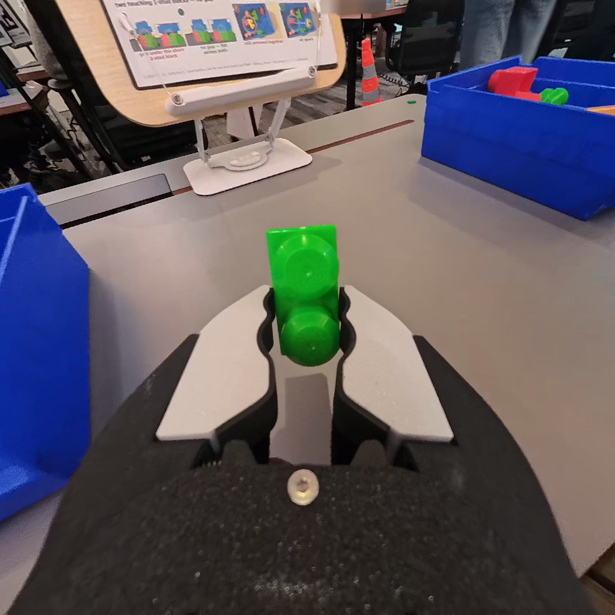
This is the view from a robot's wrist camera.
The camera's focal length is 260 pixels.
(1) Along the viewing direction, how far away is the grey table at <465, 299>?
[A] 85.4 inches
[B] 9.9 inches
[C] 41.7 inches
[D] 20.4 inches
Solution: [B] 9.9 inches
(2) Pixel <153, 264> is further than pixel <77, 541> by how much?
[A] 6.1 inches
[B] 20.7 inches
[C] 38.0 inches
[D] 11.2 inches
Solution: [D] 11.2 inches
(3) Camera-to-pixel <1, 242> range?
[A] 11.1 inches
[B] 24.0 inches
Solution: [A] 11.1 inches
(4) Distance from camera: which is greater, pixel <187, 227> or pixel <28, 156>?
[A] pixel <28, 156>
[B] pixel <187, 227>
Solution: [A] pixel <28, 156>
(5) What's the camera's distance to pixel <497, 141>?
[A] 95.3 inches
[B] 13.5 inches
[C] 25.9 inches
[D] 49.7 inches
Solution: [B] 13.5 inches
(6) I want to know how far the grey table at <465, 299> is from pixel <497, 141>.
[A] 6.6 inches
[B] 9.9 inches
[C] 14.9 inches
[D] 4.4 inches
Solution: [B] 9.9 inches
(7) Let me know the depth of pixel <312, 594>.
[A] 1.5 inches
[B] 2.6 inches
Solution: [A] 1.5 inches
